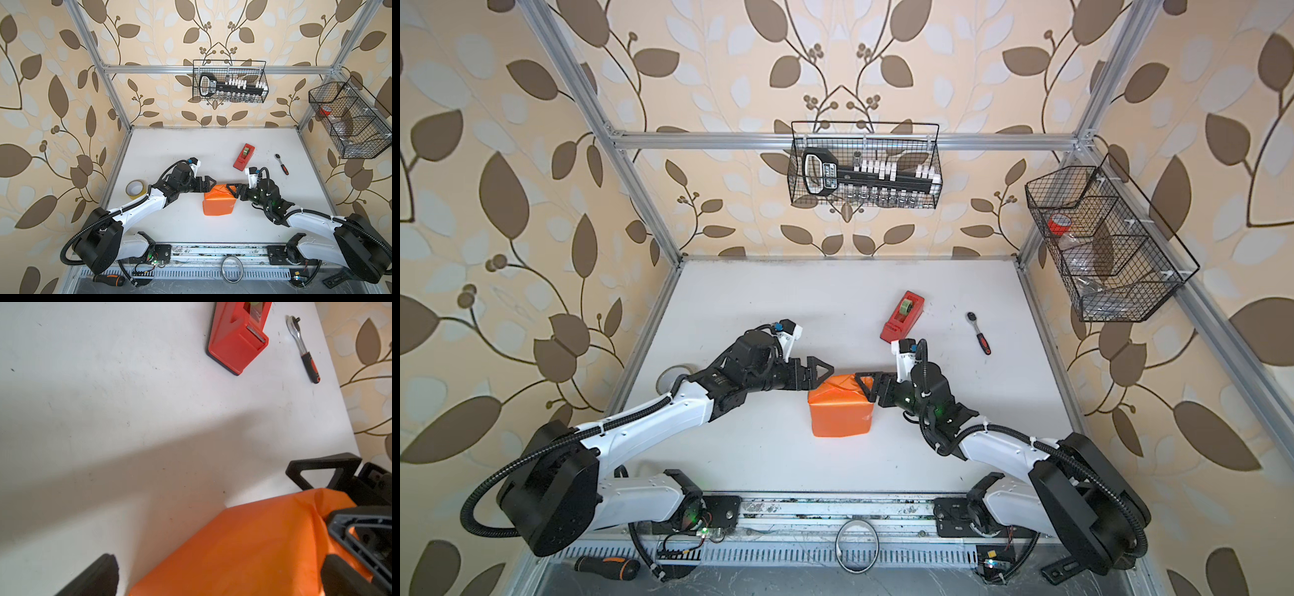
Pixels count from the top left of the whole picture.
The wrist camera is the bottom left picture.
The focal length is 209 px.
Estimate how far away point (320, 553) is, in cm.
12.4
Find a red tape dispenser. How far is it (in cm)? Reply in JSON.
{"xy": [237, 321], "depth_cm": 24.7}
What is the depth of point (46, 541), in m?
0.151
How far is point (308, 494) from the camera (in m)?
0.155
